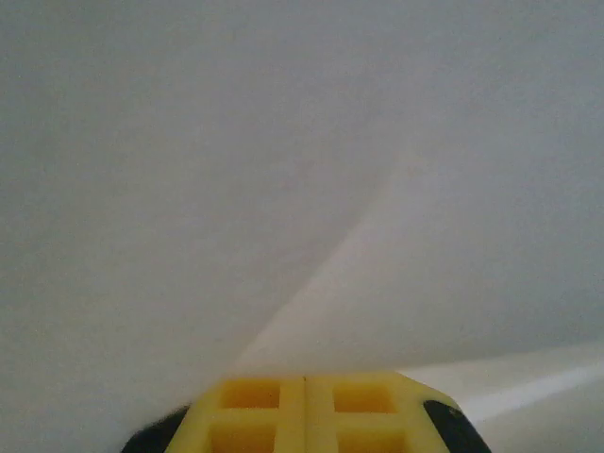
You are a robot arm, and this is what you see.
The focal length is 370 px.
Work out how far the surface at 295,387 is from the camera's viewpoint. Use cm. 6.8 centimeters.
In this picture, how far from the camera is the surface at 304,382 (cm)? 6.9 centimeters.
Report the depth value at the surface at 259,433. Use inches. 2.3 inches.
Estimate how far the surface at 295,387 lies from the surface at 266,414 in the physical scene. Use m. 0.009 meters.
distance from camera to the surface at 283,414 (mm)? 60 millimeters.
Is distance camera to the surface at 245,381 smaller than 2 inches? No.
